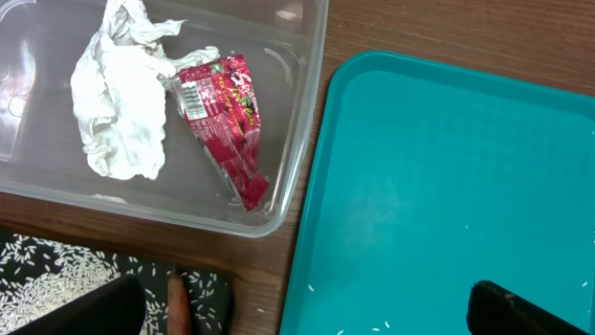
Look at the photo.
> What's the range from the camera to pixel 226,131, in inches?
Maybe 11.8in.
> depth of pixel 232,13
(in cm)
31.8cm from the camera.
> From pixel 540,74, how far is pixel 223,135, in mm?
About 322mm.
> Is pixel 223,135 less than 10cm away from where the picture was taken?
No.
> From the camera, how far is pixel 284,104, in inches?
12.6in or so.
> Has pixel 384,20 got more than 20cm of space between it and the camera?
Yes.
